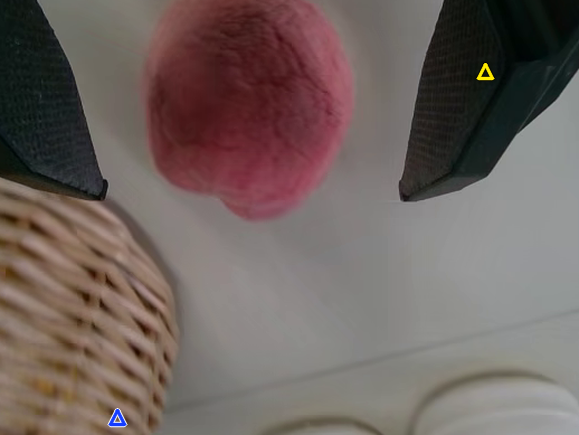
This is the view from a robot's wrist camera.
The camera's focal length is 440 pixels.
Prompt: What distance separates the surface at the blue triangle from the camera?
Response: Approximately 14.8 centimetres.

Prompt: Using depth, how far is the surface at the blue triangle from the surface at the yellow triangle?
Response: Approximately 15.0 centimetres.

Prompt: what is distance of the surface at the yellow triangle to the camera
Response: Approximately 6.2 centimetres.

